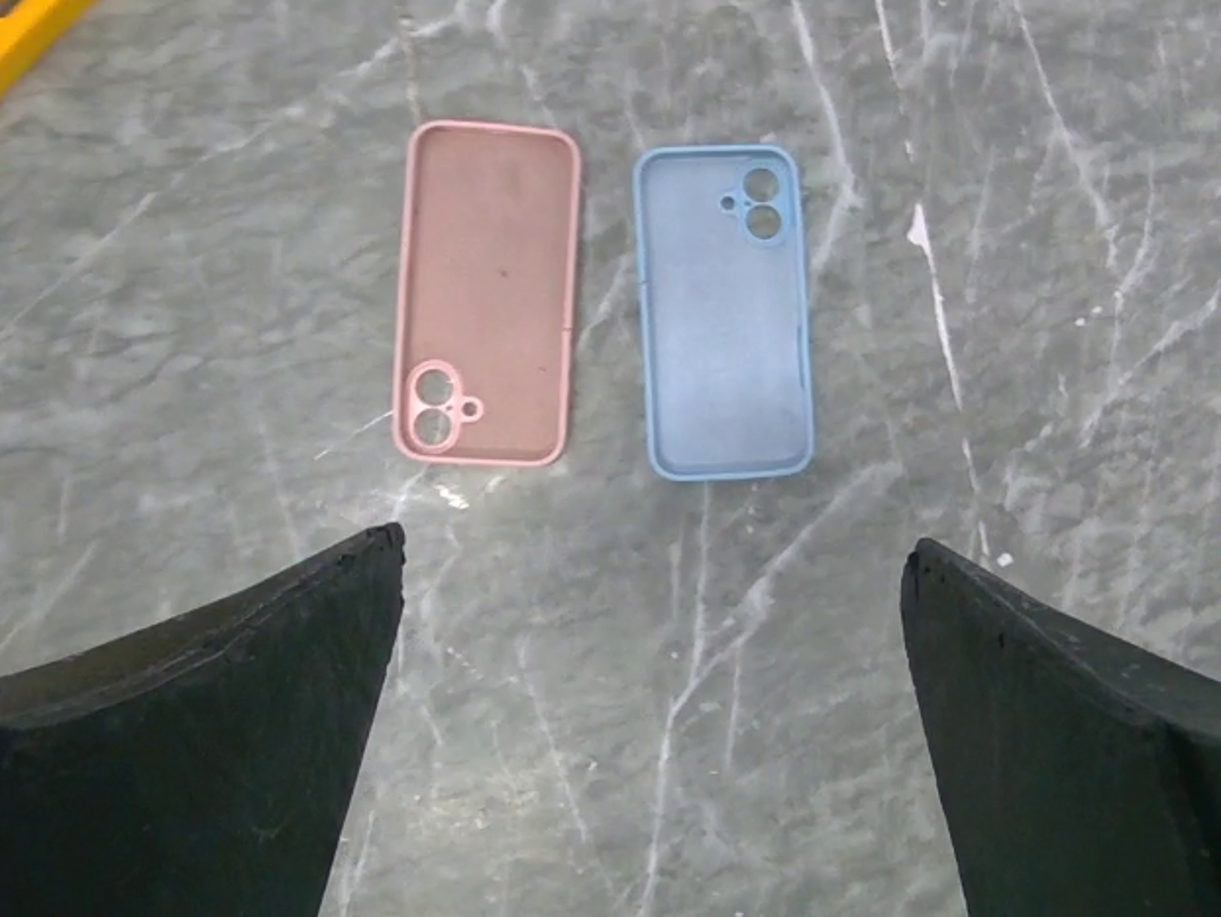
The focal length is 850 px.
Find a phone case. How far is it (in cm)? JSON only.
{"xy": [489, 238], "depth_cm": 38.4}
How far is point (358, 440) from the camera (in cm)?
37.9
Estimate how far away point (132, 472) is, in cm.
37.0
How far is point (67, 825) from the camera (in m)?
0.069
